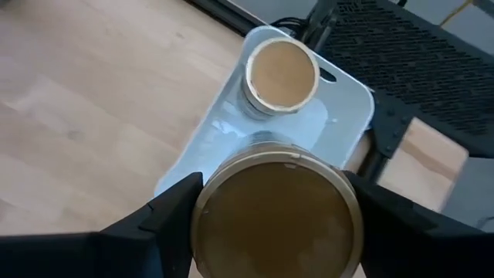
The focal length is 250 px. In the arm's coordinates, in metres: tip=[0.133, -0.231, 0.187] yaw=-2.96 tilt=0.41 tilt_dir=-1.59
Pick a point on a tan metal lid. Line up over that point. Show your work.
Tan metal lid: at (276, 222)
Going straight down, the gripper lands at: (272, 183)
Gap right in the picture ≈ -0.005 m
Gap up in the picture ≈ -0.008 m
Picture right, in the arm's axes = (cos(yaw), sin(yaw)) = (cos(-2.96), sin(-2.96)) = (-0.984, -0.181)
Picture up, in the arm's axes = (-sin(yaw), cos(yaw)) = (0.181, -0.984)
Move = gap right · picture right + gap up · picture up = -0.005 · (-0.984, -0.181) + (-0.008) · (0.181, -0.984) = (0.003, 0.009) m
Goal = tip + move = (0.133, -0.231) + (0.003, 0.009) = (0.136, -0.222) m
Distance to move = √(0.003² + 0.009²) = 0.009 m
Lined up to begin with (within 0.02 m)? 0.009 < 0.02, so yes
